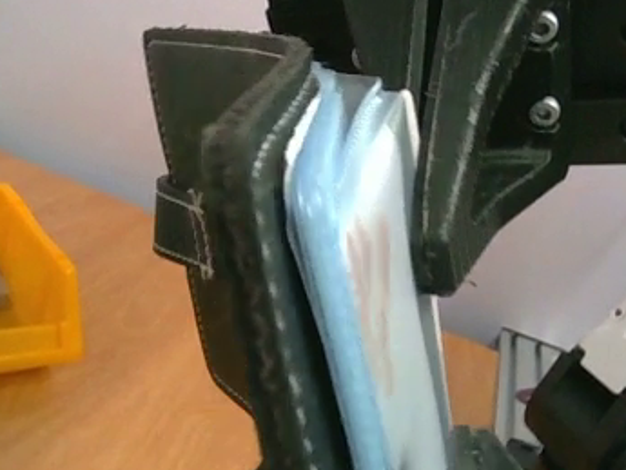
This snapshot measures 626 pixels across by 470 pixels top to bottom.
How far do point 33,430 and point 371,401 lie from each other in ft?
1.593

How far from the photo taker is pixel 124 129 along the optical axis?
84.5cm

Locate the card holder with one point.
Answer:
[236, 311]

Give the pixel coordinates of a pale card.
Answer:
(392, 331)

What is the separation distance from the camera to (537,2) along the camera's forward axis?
13.2cm

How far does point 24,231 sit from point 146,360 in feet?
0.459

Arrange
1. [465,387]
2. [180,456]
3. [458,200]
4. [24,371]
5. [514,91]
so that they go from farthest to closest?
[465,387], [24,371], [180,456], [514,91], [458,200]

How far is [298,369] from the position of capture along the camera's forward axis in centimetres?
6.2

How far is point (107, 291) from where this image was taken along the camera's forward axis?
66.8cm

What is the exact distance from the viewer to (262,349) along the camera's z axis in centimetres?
6.1

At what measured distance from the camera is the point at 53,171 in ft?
2.924

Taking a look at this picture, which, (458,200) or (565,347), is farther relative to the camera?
(565,347)

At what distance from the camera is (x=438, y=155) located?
11.6 cm

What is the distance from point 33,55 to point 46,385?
46.2 cm

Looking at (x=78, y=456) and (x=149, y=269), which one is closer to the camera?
(x=78, y=456)

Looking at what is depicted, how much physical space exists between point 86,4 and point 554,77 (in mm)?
758

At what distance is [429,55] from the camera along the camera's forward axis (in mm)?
135

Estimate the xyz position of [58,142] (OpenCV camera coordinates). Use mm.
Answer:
(-300, -111, 875)

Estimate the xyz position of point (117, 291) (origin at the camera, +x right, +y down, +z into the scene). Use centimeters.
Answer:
(-17.8, 5.1, 67.3)
